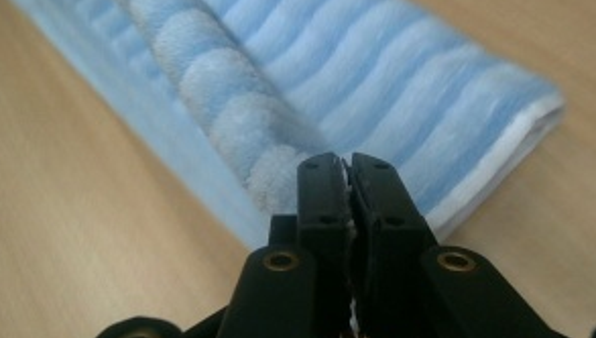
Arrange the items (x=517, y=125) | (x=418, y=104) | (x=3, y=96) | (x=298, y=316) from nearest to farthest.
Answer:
(x=298, y=316)
(x=517, y=125)
(x=418, y=104)
(x=3, y=96)

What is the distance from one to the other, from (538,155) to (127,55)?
178mm

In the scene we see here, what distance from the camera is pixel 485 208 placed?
0.528 ft

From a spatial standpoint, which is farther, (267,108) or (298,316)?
(267,108)

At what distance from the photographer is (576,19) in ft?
0.642

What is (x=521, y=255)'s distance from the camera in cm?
15.2

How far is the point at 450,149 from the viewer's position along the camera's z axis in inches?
6.35

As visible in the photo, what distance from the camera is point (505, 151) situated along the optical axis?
0.485 feet

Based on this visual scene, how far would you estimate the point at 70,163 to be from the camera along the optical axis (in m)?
0.187

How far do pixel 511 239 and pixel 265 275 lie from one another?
0.118 metres

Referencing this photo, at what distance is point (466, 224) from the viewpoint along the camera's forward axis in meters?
0.159

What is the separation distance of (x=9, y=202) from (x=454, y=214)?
17.5cm

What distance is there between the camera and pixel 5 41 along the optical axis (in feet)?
0.735

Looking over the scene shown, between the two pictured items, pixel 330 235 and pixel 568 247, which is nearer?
pixel 330 235

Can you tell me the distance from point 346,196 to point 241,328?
0.140ft

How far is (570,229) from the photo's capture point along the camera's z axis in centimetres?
15.5

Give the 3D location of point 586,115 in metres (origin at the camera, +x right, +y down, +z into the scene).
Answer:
(0.114, -0.021, 0.174)

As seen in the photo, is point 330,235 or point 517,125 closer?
point 330,235

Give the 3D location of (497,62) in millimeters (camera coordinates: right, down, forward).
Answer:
(76, -41, 169)

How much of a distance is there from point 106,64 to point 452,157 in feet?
0.516

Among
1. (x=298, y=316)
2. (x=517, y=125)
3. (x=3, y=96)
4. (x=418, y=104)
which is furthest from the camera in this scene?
(x=3, y=96)

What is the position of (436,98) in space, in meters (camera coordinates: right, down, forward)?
(0.053, -0.027, 0.170)
